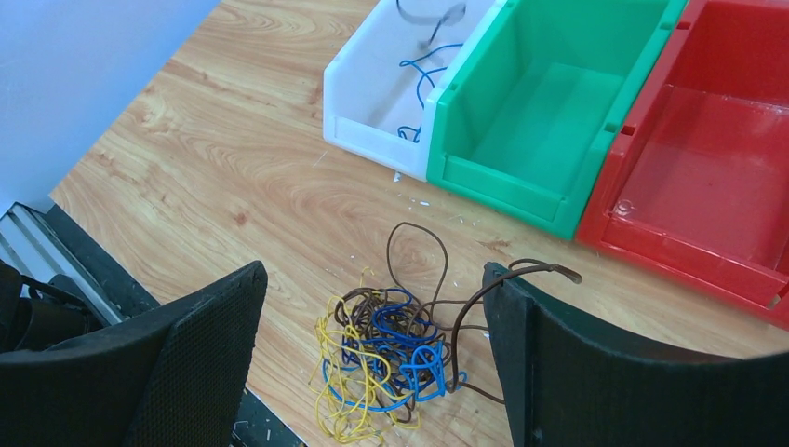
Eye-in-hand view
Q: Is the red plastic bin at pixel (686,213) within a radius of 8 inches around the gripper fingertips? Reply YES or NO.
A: NO
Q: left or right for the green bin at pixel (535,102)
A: right
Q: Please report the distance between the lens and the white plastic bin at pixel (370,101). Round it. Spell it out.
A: sixteen inches
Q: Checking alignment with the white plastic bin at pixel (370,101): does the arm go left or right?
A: left
